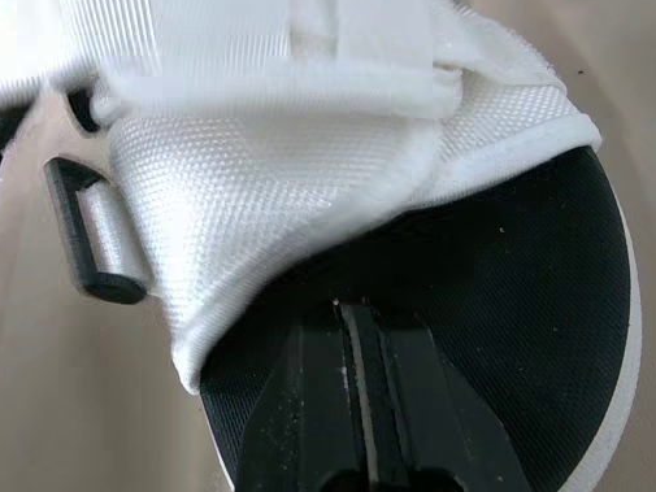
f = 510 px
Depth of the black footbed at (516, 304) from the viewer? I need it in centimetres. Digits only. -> 9.7
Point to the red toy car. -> no red toy car visible
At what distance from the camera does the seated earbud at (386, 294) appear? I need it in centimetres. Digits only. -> can't see any seated earbud
